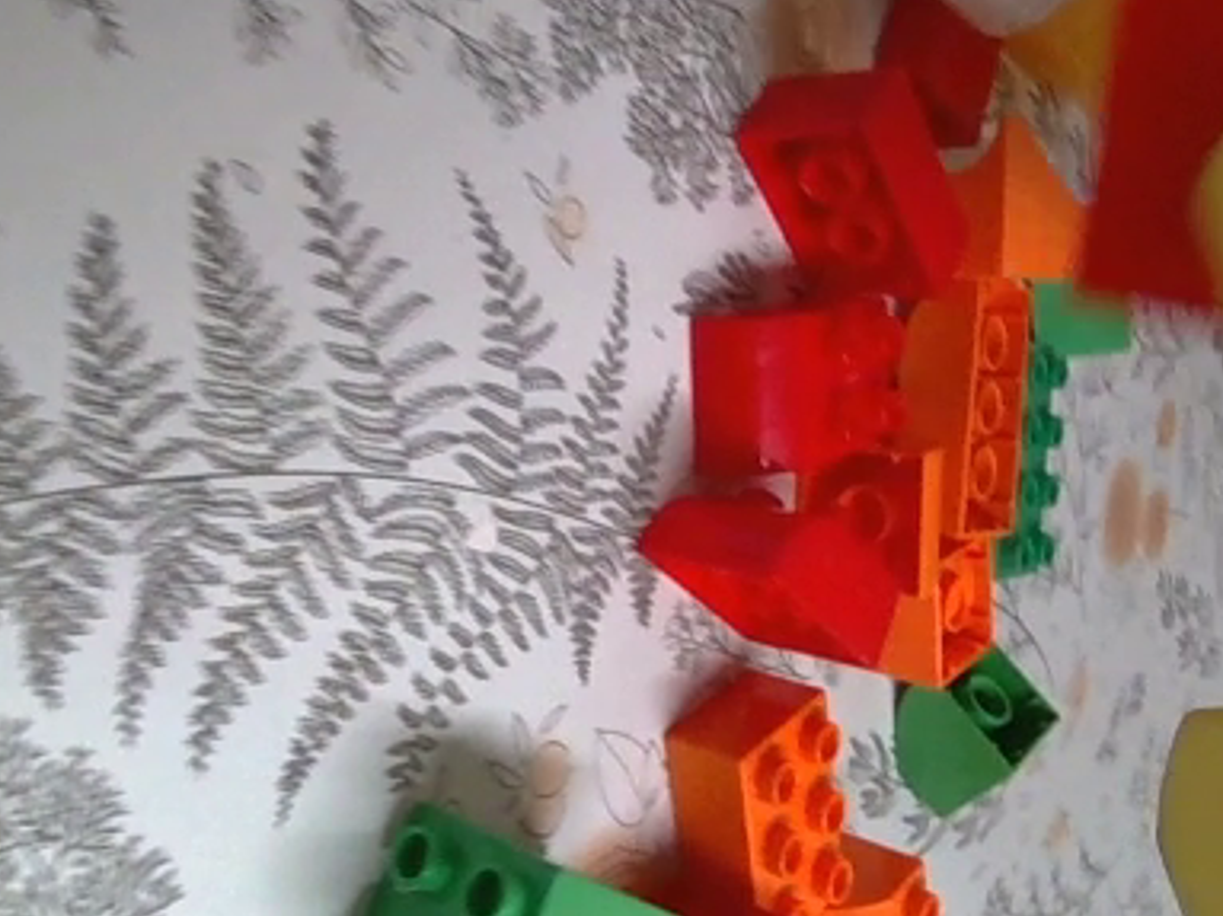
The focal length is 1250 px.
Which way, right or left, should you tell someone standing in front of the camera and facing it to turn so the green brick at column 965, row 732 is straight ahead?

left

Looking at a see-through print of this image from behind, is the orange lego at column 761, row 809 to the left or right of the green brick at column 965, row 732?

right

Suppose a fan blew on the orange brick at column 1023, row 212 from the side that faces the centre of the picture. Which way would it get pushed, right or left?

right

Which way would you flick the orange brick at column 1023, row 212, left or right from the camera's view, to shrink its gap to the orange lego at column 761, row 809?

left

